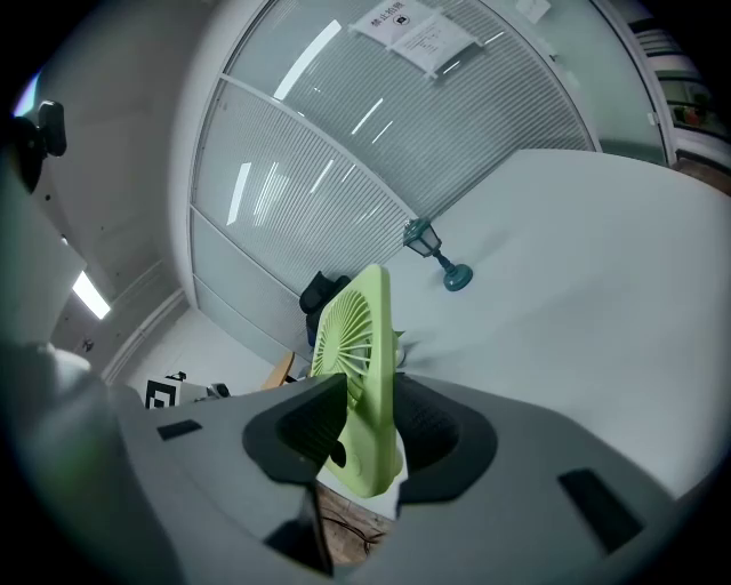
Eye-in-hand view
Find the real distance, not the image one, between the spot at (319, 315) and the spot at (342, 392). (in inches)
It comes to 44.8 inches.

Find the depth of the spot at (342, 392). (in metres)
About 0.101 metres from the camera.

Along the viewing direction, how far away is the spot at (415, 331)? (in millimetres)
Roughly 406 millimetres.

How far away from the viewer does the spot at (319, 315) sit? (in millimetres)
The camera is 1186 millimetres from the spot at (319, 315).

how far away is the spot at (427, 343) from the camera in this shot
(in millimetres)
About 349 millimetres from the camera.

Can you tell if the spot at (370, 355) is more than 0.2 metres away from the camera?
No

